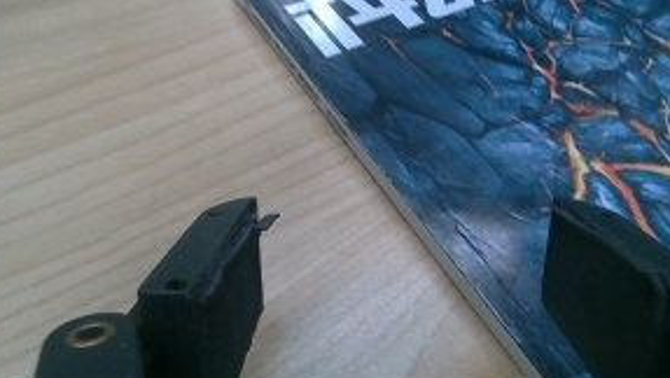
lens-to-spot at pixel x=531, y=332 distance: 11.5 cm
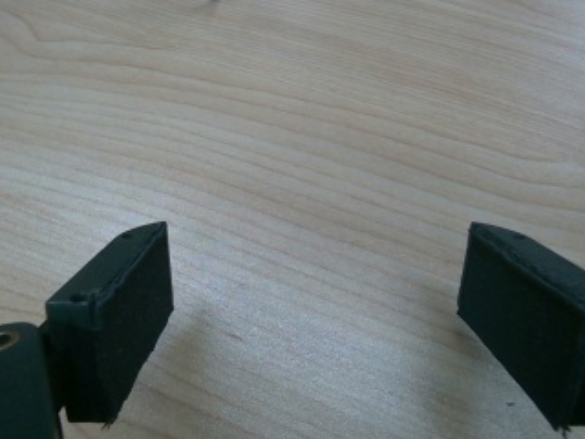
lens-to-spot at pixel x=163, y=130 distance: 14.9 cm
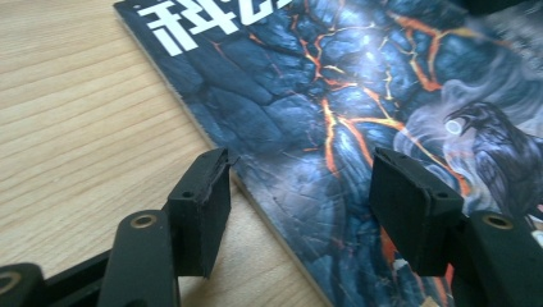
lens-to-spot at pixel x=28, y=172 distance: 10.5 cm
